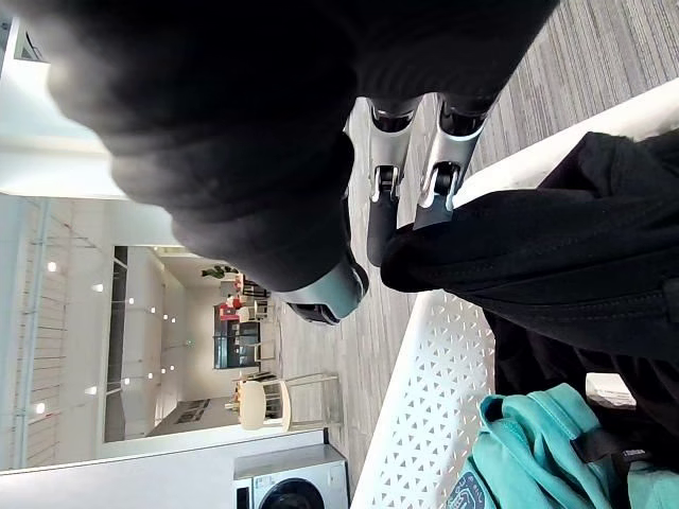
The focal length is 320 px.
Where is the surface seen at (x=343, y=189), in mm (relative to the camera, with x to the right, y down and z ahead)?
(3, -16, 68)

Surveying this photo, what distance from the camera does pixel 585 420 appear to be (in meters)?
0.181

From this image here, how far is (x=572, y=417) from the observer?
0.183m

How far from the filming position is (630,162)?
116 mm

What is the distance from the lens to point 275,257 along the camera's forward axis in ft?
0.224

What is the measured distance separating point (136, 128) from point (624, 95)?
37.61 inches

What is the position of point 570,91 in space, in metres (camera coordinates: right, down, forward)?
(0.582, -0.426, 0.773)

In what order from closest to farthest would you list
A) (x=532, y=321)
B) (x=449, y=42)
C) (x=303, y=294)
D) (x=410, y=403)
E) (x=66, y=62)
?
1. (x=66, y=62)
2. (x=449, y=42)
3. (x=303, y=294)
4. (x=532, y=321)
5. (x=410, y=403)

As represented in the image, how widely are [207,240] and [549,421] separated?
0.709 ft

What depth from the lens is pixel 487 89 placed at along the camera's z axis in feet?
0.267

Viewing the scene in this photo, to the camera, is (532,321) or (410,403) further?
(410,403)

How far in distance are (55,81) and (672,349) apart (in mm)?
163

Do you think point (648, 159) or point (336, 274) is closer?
point (336, 274)

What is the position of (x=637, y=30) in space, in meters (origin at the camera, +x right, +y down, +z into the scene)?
(0.624, -0.482, 0.627)

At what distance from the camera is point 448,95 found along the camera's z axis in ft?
0.312

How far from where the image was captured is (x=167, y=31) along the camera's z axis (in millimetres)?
38

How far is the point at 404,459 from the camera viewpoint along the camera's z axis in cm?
24.6

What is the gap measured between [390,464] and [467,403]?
7.9 cm

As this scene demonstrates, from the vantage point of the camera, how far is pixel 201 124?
0.045 metres

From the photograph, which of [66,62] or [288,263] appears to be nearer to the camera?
[66,62]

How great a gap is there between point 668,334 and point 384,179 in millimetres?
107

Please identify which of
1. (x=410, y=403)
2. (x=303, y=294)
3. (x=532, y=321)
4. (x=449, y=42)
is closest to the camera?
(x=449, y=42)
